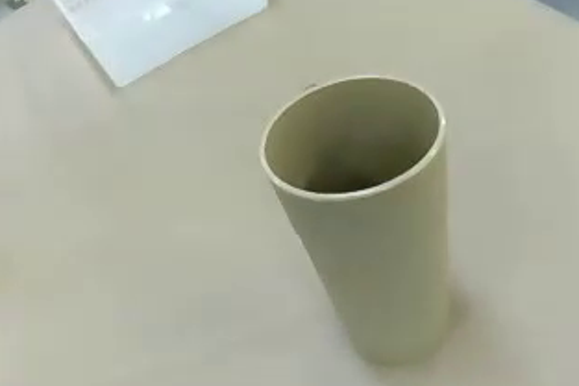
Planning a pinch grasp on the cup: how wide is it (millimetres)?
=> 76
